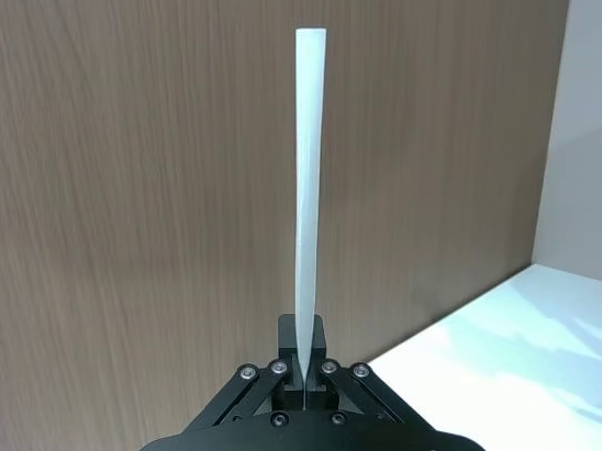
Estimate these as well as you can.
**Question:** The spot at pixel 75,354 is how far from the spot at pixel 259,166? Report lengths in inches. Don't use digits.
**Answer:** Seven inches.

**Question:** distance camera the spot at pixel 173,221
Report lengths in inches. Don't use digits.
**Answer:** Eleven inches.

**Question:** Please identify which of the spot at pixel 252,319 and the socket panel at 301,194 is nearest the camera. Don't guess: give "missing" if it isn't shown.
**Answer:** missing

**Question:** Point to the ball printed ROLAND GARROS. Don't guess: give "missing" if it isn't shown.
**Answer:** missing

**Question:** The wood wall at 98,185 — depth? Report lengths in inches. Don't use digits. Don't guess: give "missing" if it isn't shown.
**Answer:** Ten inches.

